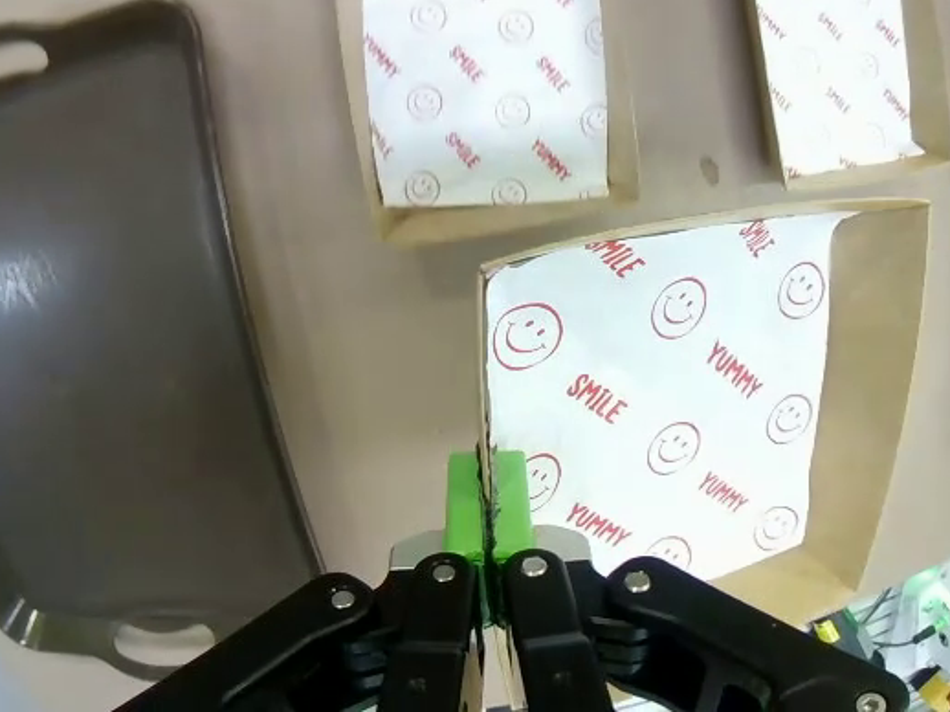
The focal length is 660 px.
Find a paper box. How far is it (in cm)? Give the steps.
Location: (398, 224)
Endpoints: (348, 100), (624, 60)
Size in pixels = √((624 - 348)² + (100 - 60)²) = 279 px
Real size ≈ 14.1 cm
Depth = focal length × real size / size in pixels = 660 × 14.1 / 279 = 33.4 cm
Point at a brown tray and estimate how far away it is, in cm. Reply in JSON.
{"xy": [114, 487], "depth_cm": 34.4}
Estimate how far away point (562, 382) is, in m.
0.152
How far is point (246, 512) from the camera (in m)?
0.358
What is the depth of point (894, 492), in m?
0.420
